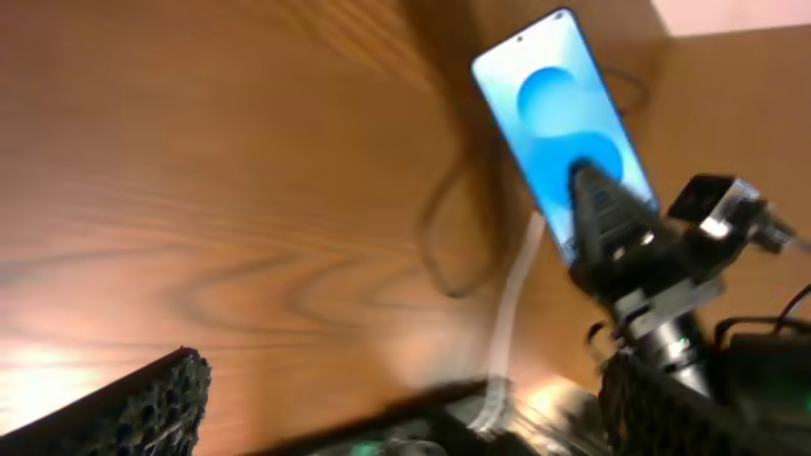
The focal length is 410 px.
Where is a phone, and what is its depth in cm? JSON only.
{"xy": [536, 74], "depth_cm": 27.6}
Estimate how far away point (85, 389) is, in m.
0.28
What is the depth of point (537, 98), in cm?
28.0
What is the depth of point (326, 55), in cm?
34.5
